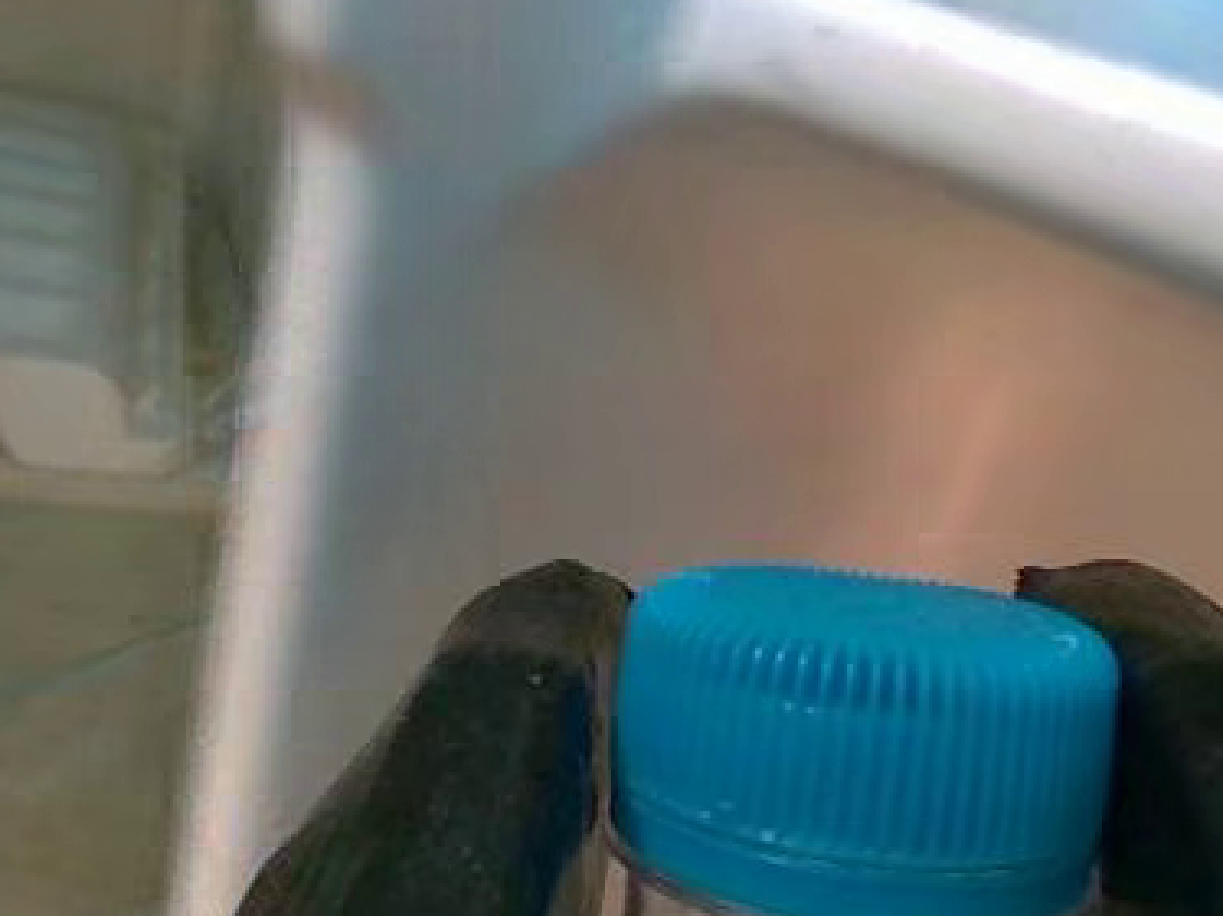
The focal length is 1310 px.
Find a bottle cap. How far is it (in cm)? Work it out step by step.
Location: (864, 747)
Endpoints: (615, 728), (1105, 789)
Apparent size = √((1105 - 615)² + (789 - 728)²) = 494 px
Physical size ≈ 2.9 cm
Distance = focal length × physical size / apparent size = 1310 × 2.9 / 494 = 7.7 cm
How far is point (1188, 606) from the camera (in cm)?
8.5
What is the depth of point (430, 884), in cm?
6.3
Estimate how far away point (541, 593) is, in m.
0.09
